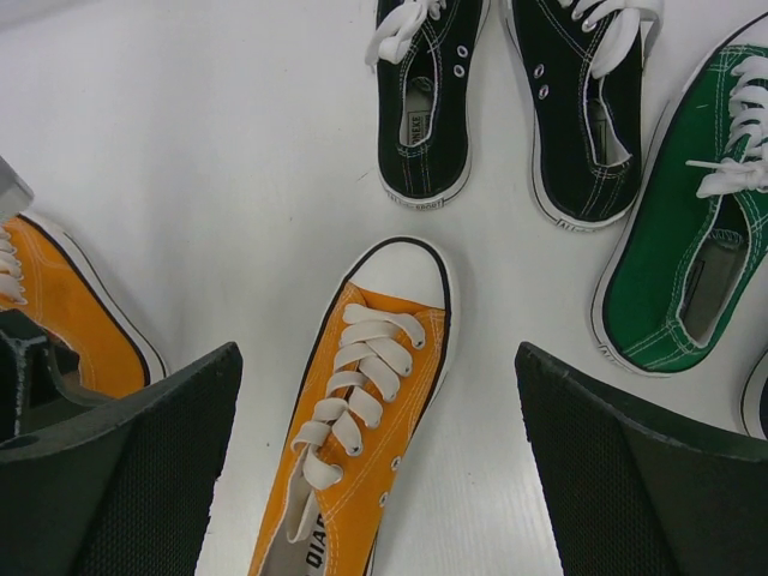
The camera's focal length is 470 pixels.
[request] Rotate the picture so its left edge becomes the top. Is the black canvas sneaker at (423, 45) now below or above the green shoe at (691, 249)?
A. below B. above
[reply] B
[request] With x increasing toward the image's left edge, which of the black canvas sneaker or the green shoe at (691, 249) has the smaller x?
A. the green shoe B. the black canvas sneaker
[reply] A
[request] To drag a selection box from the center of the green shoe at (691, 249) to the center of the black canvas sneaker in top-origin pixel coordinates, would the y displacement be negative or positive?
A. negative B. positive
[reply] A
